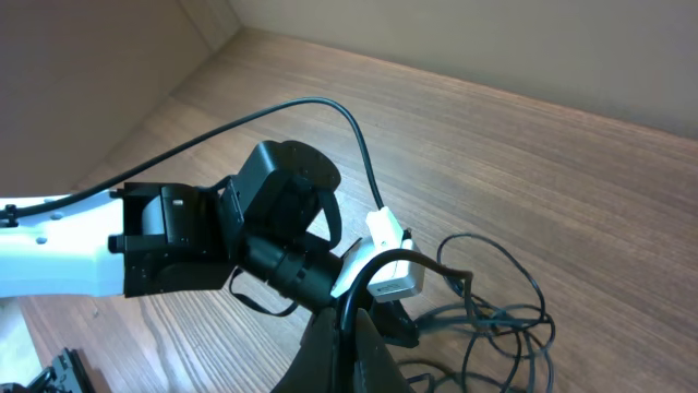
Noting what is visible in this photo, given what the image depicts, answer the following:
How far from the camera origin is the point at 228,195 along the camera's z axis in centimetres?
28.9

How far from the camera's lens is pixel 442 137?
550 millimetres

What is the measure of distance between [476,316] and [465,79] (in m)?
0.396

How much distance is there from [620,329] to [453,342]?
0.165m

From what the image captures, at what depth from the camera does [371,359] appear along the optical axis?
65 mm

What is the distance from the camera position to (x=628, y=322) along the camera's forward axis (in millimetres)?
355

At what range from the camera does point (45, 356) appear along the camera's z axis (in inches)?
22.76

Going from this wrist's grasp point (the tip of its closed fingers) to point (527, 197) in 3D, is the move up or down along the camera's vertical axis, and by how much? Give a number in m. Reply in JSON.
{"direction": "up", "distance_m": 0.033}

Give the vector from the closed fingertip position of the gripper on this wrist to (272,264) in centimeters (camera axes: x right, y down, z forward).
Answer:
(-6.0, 2.2, 19.8)

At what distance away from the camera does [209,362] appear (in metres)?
0.478

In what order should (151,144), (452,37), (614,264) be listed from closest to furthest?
(614,264) < (452,37) < (151,144)

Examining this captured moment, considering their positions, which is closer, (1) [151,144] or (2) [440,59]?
(2) [440,59]

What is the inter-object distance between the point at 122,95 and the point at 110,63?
7.2cm

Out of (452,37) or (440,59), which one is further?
(440,59)

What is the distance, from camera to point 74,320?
0.599 metres

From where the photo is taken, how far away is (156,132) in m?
0.823

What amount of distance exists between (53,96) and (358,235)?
0.700 m

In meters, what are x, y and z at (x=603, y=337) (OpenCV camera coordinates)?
(0.262, 0.144, 0.355)

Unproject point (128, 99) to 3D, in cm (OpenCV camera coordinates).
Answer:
(-50.9, -22.4, 82.2)

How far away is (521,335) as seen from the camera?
14.91 inches

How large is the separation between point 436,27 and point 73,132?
2.560 feet

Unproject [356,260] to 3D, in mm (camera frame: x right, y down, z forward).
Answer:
(9, 55, 301)

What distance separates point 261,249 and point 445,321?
244 mm

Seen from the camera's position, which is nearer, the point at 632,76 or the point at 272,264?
the point at 272,264

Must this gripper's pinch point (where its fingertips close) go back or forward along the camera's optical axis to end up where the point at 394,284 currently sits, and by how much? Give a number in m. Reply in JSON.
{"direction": "forward", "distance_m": 0.173}

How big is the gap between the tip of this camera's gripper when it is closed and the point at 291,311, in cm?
38.4

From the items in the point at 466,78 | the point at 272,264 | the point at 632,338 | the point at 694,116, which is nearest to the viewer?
the point at 272,264
